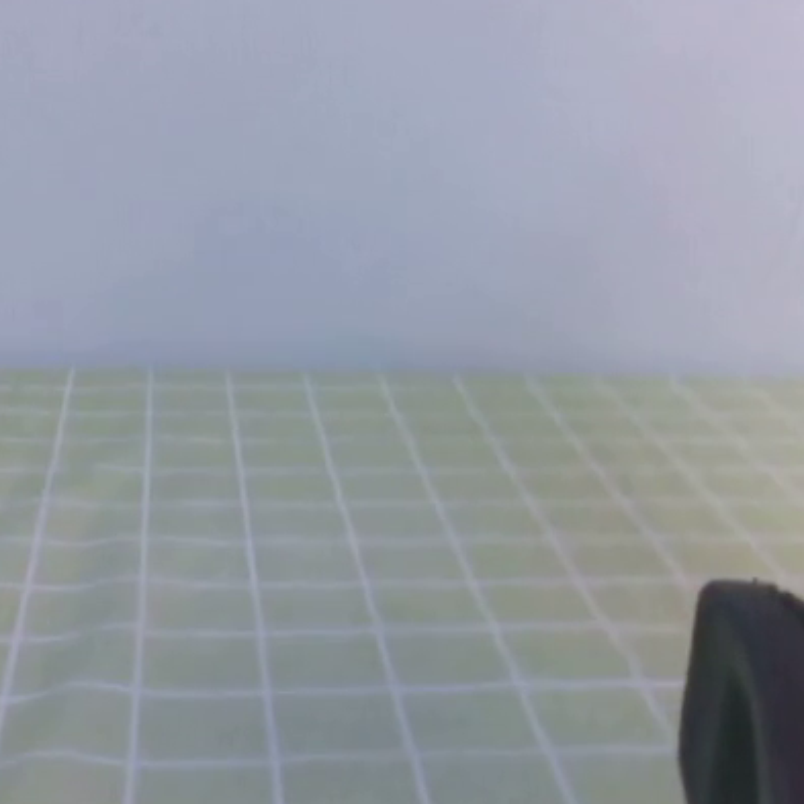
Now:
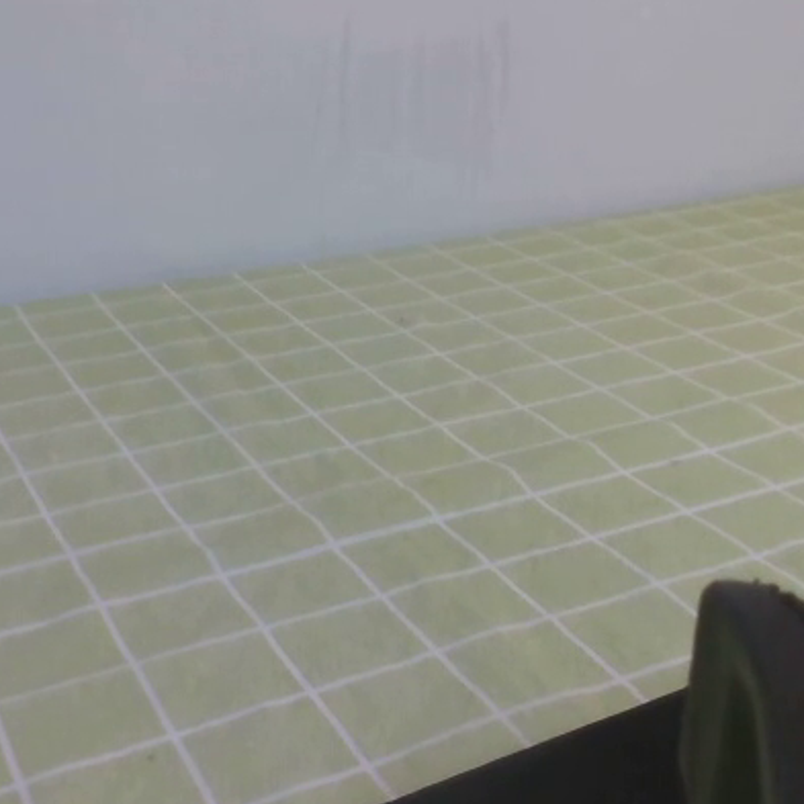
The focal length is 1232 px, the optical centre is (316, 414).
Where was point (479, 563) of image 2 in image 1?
out of view
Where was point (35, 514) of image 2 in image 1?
[464, 577]
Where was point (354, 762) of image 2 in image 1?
out of view
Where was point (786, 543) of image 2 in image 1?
out of view
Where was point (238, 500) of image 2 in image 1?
[664, 607]
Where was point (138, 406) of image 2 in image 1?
[567, 493]
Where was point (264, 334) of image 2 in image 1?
[700, 446]
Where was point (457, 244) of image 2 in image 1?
out of view
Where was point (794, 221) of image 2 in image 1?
out of view
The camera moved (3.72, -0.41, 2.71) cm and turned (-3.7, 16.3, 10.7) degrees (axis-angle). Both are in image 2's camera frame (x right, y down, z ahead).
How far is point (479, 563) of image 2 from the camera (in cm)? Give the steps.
Same point in image 1: out of view, so can't triangulate
Depth ≈ 48.1 cm
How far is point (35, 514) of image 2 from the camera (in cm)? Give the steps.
Same point in image 1: (464, 577)
Lens distortion: small
Without the rotation = (464, 577) rotated by (3.7, -16.3, -10.7) degrees = (133, 500)
Parallax in x = 133 − 35 = 98 px
Pixels from centre = 133 − 316 = -183 px
Depth = (focal length × move right − pixels from centre × move ahead) / parallax = (1232 × 3.72 − (-183) × 2.71) / 98 = (4583.04 − (-495.93)) / 98 = 5078.97 / 98 = 51.8 cm
